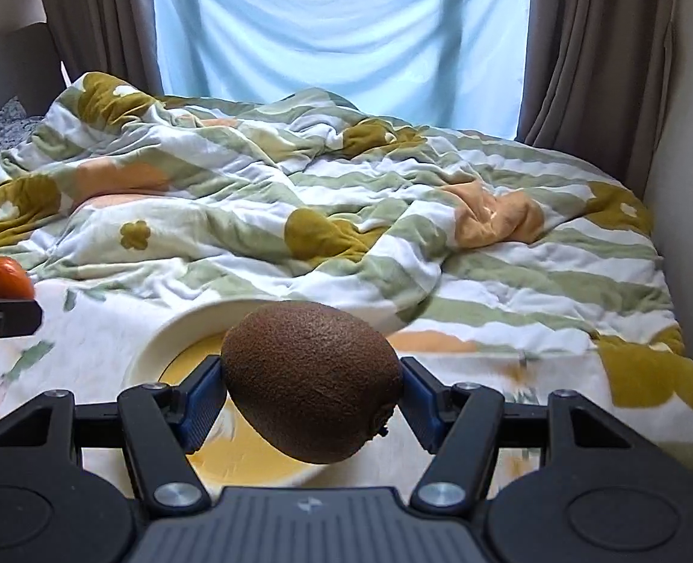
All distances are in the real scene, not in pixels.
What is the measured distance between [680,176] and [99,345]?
4.116 ft

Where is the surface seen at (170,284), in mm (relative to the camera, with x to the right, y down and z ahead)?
(-301, 7, 728)

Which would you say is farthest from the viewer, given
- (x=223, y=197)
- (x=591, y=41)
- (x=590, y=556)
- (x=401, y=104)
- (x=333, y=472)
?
(x=401, y=104)

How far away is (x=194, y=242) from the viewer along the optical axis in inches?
31.17

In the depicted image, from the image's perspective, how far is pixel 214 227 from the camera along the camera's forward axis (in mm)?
805

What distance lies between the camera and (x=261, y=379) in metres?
0.118

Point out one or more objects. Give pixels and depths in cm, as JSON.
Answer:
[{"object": "bowl", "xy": [164, 346], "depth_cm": 37.6}, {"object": "brown kiwi", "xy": [311, 388], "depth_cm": 11.5}]

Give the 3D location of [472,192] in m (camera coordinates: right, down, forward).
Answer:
(0.261, -0.181, 0.890)

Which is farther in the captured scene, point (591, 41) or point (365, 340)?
point (591, 41)

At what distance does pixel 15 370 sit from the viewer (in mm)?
363

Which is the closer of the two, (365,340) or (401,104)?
(365,340)

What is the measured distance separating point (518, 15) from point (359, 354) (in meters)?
1.439

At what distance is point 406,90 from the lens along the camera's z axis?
1.393 meters

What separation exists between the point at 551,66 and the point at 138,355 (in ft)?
4.240

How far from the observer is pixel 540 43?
107.6 cm

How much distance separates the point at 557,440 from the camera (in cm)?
7.2

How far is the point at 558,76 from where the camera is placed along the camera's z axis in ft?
3.573

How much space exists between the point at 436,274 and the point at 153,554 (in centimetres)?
73.6
